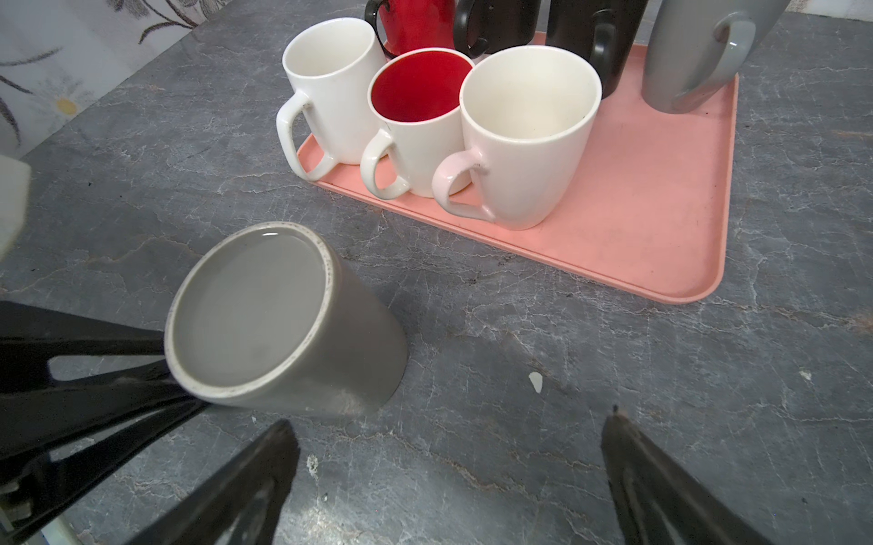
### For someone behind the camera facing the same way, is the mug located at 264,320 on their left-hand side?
Yes

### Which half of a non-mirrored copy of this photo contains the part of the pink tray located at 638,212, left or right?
Right

